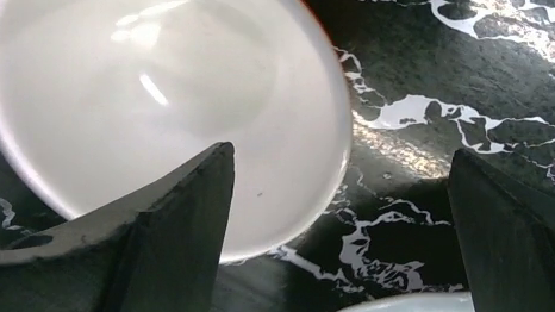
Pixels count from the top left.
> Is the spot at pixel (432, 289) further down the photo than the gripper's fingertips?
yes
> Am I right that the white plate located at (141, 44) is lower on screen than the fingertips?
no
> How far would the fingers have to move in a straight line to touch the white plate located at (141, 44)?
0.093 meters
